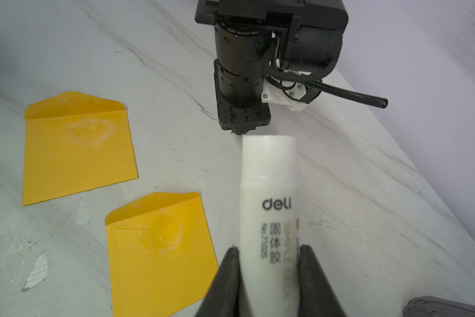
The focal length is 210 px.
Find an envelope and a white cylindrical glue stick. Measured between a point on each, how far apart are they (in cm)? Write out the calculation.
Envelope: at (162, 256), depth ≈ 25.7 cm
White cylindrical glue stick: at (268, 196), depth ≈ 7.7 cm
Gap in the image plane ≈ 17.1 cm
Depth gap = 25.7 - 7.7 = 18.0 cm
Total distance = sqrt(gap in the image plane^2 + depth gap^2) = sqrt(17.1^2 + 18.0^2) = 24.8 cm
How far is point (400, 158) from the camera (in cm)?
53.1
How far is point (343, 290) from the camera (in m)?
0.32
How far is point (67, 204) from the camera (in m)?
0.25
